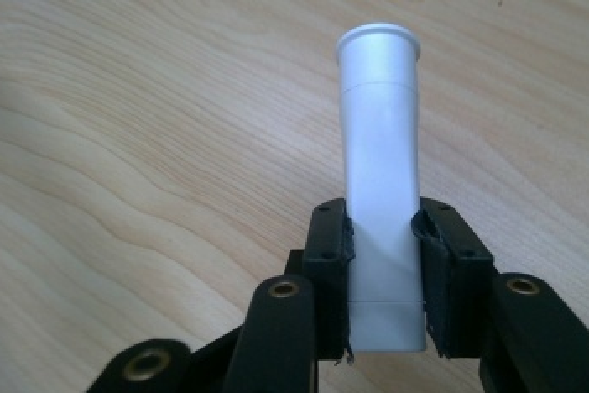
[request] What's the depth to the white tube @ x=380, y=158 (mm)? Use a full sentence.
[reply] The white tube @ x=380, y=158 is at a depth of 96 millimeters.
[request] How far should the jaws open to grab the white tube @ x=380, y=158 (mm)? Use a full sentence.
[reply] The physical width of the white tube @ x=380, y=158 comes out to 19 millimeters.
[request] Length of the white tube @ x=380, y=158 (longest side) (mm)? Use a full sentence.
[reply] Measured along its longest side, the white tube @ x=380, y=158 is about 85 millimeters.
